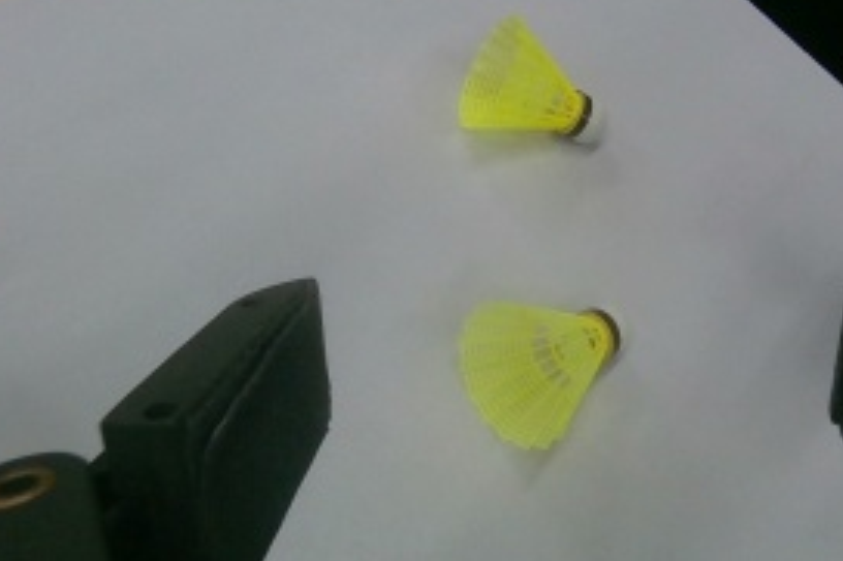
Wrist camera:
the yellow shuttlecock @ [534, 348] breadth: 5.8 cm
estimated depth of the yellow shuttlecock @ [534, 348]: 28.7 cm
